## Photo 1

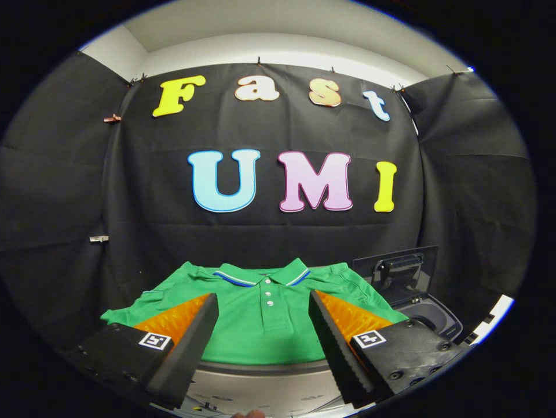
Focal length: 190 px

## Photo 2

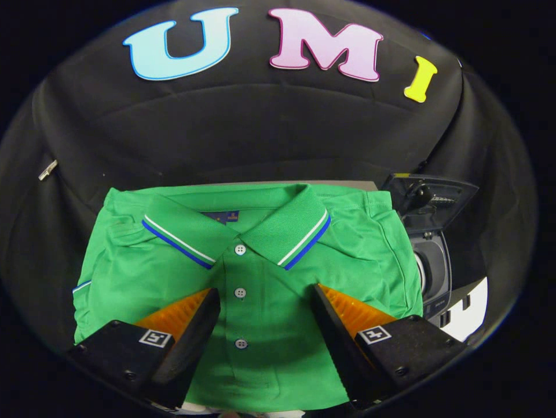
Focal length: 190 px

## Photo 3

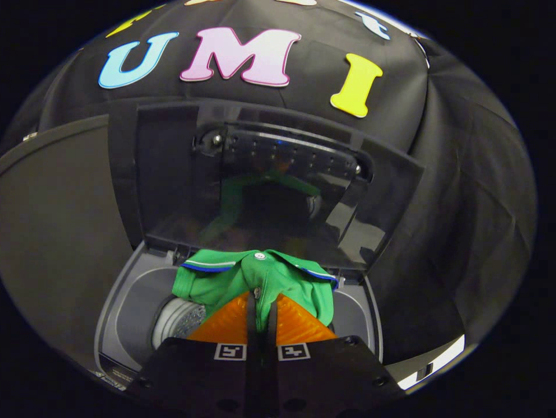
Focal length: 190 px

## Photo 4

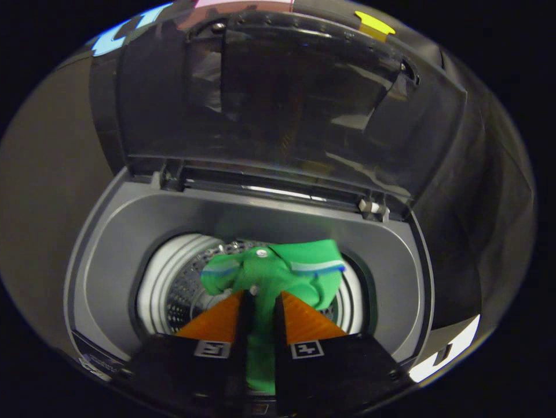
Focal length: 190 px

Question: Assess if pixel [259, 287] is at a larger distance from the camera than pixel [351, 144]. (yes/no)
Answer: No

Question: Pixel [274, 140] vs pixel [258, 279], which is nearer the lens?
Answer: Pixel [258, 279]

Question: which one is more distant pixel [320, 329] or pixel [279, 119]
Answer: Pixel [279, 119]

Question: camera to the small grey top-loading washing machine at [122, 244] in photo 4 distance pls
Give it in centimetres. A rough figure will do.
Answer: 14cm

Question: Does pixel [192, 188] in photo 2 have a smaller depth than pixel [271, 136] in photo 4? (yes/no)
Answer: No

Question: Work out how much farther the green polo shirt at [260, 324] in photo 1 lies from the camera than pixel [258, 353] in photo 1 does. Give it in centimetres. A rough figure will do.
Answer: 5cm

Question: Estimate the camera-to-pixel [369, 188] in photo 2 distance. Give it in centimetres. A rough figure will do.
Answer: 24cm

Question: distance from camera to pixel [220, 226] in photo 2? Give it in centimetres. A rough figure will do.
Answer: 17cm

